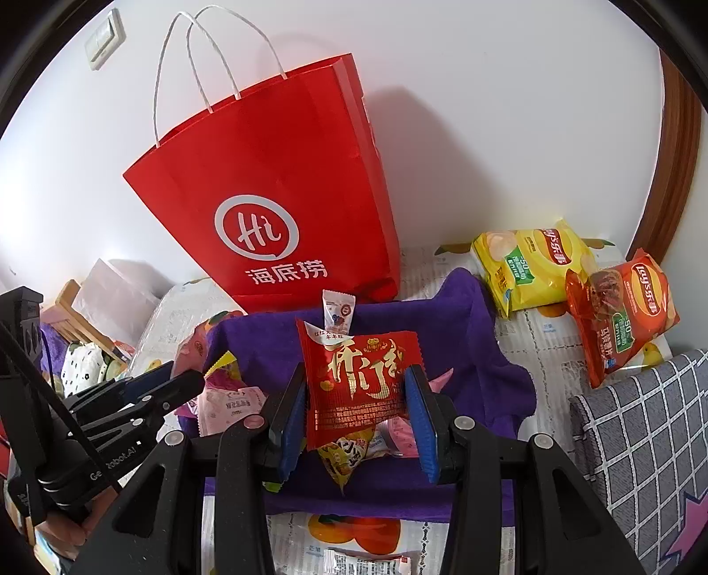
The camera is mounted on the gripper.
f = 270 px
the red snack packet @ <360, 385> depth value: 0.109 meters
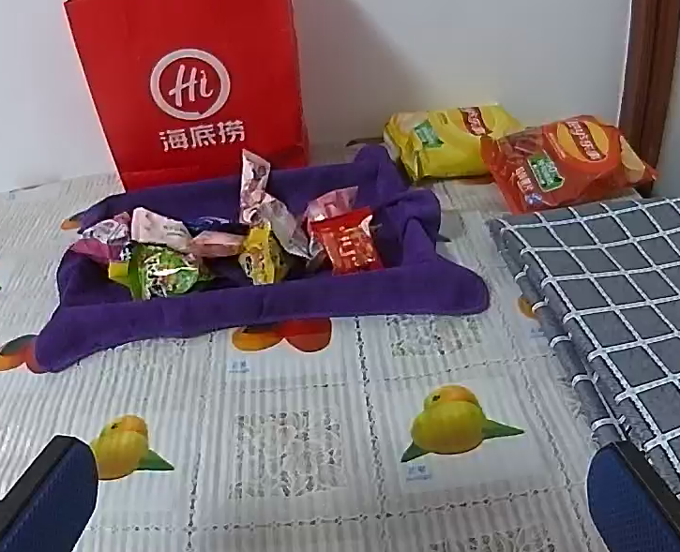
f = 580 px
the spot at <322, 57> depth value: 0.689 meters
